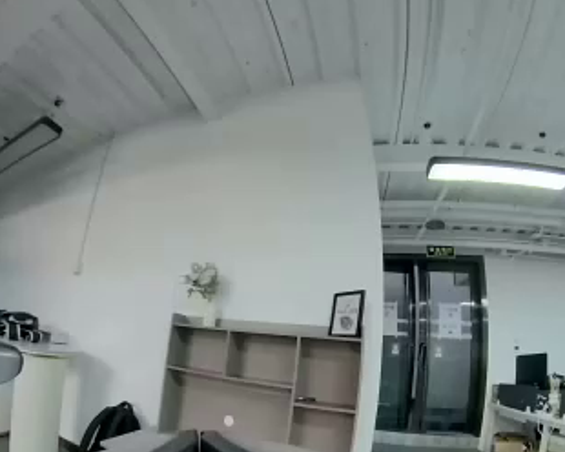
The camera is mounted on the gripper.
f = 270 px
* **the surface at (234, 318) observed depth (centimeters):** 130
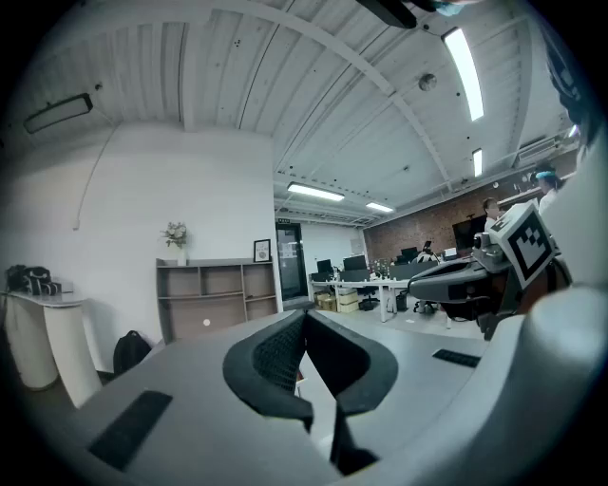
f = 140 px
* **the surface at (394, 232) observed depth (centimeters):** 501
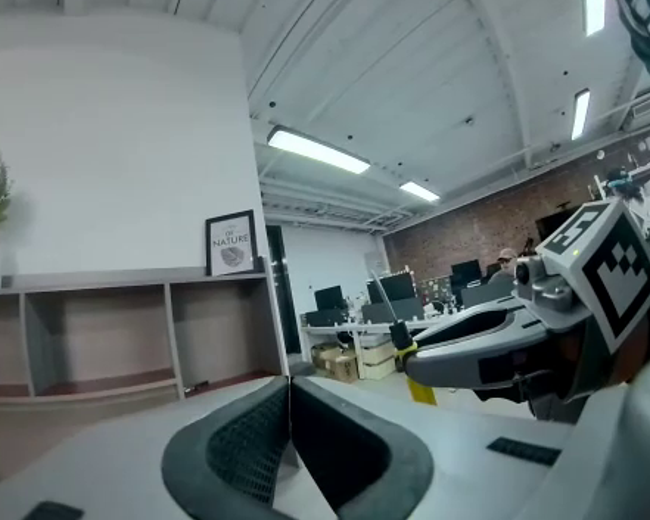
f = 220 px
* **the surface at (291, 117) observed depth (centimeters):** 201
